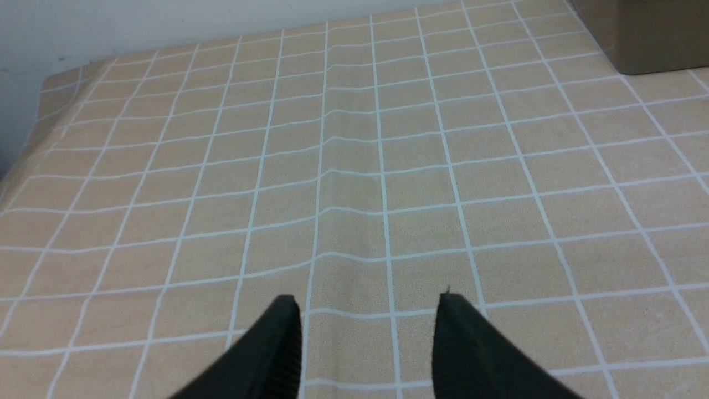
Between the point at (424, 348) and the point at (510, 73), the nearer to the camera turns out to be the point at (424, 348).
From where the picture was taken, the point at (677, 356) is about 23.3 cm away.
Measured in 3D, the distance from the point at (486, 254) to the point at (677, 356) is 10.3 cm.
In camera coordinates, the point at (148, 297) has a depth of 30.8 cm.
